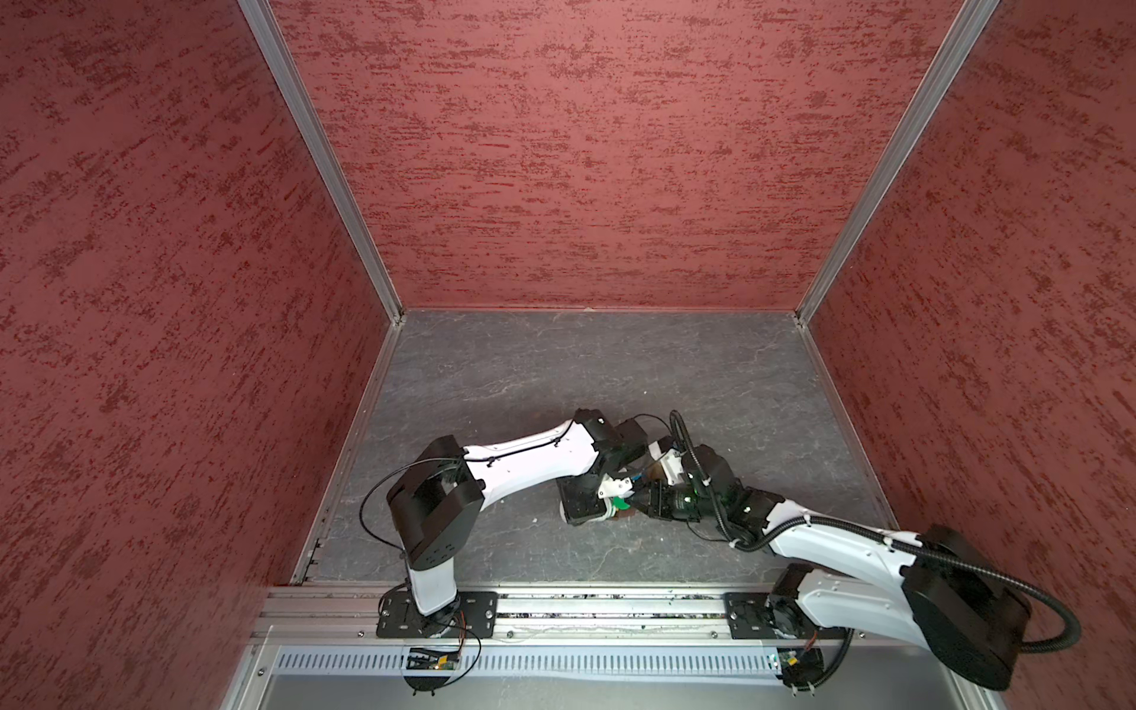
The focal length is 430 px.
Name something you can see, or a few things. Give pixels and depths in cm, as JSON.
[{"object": "white slotted cable duct", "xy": [377, 664], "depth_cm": 72.1}]
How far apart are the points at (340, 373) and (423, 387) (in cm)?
19.0
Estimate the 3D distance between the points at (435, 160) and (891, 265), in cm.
101.6
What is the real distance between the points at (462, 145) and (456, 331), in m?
0.492
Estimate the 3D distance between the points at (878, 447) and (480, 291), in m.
1.075
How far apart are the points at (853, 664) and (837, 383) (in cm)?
64.6
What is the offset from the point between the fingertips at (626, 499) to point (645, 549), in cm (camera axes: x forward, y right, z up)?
1.3, 3.7, -10.3
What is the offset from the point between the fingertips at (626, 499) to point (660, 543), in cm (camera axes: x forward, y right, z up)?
2.1, 6.7, -9.5
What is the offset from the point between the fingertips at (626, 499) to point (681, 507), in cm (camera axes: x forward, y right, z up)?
-9.9, 8.3, 2.0
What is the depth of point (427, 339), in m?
1.180
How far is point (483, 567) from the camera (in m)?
0.815
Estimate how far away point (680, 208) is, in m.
1.006
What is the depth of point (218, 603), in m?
0.671
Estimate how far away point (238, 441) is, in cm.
70.8
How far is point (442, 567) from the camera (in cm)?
56.9
